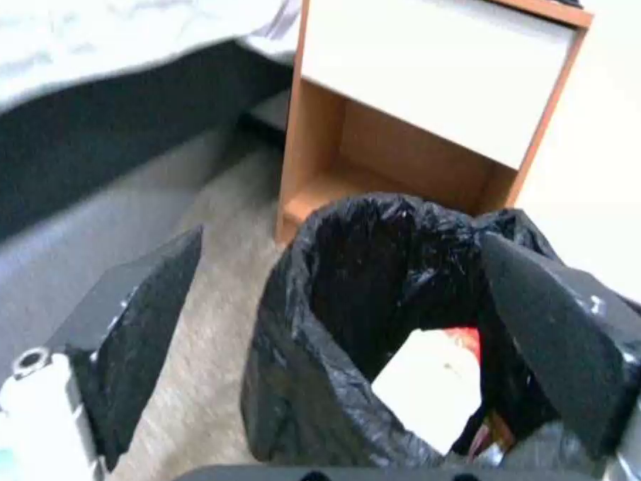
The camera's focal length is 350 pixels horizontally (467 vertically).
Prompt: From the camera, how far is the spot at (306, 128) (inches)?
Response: 27in

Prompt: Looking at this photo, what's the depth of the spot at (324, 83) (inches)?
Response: 23in

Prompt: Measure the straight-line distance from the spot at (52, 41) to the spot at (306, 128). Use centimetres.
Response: 45cm

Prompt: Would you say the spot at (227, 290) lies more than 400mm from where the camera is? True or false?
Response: True

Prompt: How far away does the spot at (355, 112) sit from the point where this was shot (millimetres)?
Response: 892mm

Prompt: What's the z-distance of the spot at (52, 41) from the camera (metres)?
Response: 0.27m

